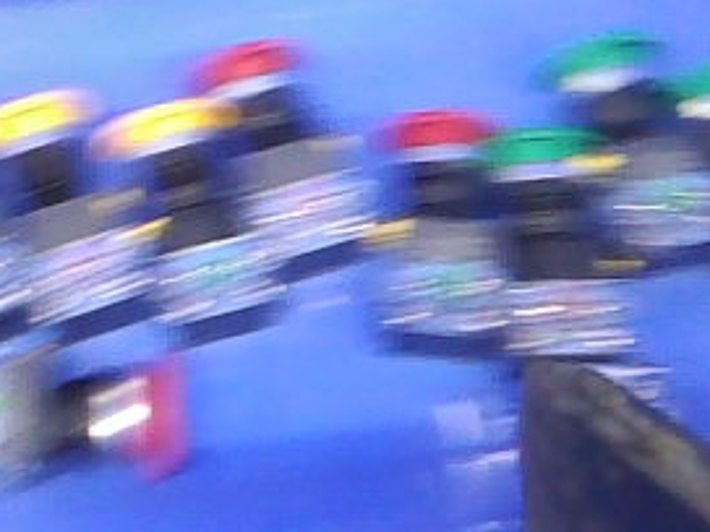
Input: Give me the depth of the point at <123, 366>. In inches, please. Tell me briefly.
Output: The point at <123, 366> is at a depth of 16.2 in.
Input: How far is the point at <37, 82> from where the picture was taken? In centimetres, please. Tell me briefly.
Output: From where the picture was taken, the point at <37, 82> is about 44.2 cm away.
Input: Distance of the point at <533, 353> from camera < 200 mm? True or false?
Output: false
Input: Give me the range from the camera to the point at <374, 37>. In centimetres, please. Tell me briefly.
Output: In this image, the depth of the point at <374, 37> is roughly 46.9 cm.
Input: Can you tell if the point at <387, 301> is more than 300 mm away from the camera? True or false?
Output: true
